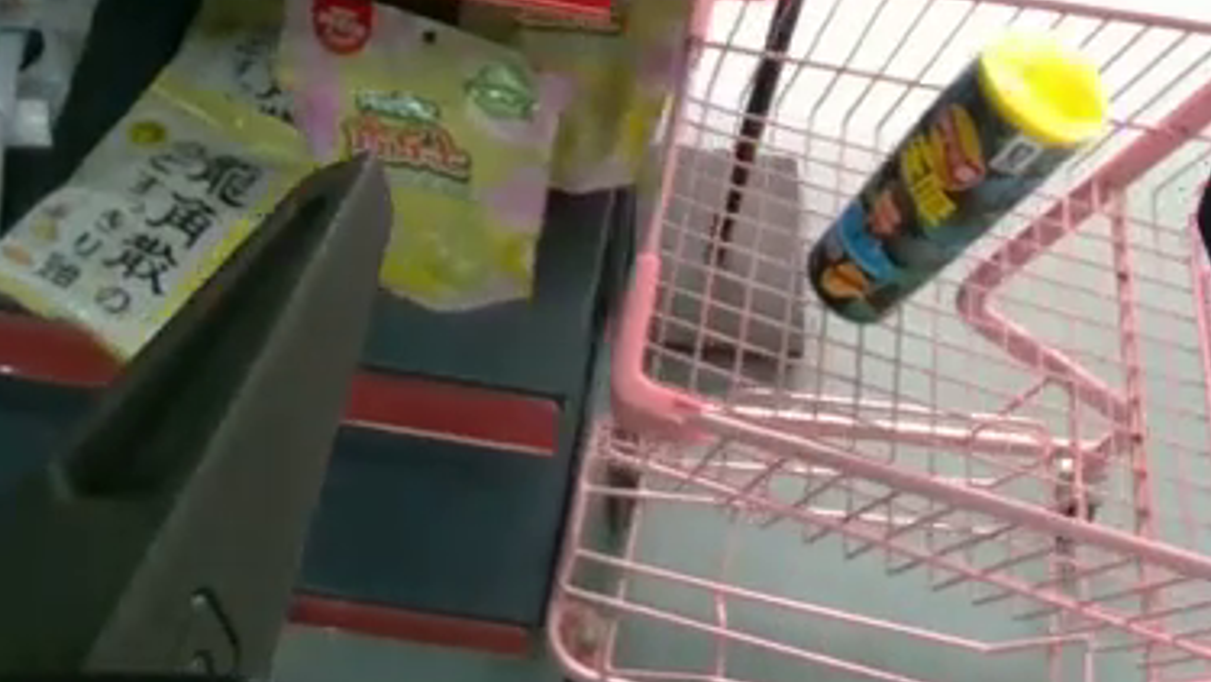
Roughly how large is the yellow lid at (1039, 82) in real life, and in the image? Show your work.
Real span ~ 6.4 cm
Opposite edges: (997, 40), (1093, 136)
Span in pixels = sqrt((1093 - 997)**2 + (136 - 40)**2) = 136 px
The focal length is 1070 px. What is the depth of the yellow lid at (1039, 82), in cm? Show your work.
Depth = focal length * real span / span in pixels = 1070 * 6.4 / 136 = 50.4 cm
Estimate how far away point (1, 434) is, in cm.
101.0
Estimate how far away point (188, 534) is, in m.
0.08
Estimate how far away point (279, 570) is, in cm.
9.3
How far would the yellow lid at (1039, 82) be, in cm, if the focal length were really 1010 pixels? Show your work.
Depth = focal length * real span / span in pixels = 1010 * 6.4 / 136 = 47.5 cm
